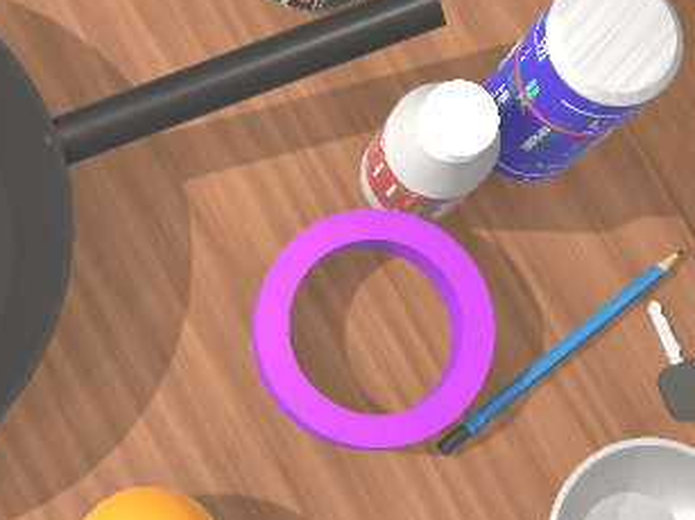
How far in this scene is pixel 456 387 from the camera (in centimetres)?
62.9

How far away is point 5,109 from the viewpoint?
618 mm

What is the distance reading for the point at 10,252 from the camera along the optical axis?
630mm

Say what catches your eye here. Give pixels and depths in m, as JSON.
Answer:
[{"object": "bottle", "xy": [433, 150], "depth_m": 0.574}, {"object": "pencil", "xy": [555, 356], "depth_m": 0.656}]

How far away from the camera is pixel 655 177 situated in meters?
0.685

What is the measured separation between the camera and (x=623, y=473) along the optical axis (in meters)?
0.647

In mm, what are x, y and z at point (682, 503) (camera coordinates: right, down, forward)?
(147, 107, 651)

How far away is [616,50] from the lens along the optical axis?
0.547 meters

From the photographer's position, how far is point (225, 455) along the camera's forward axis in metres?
0.633

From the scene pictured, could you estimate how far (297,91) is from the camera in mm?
666
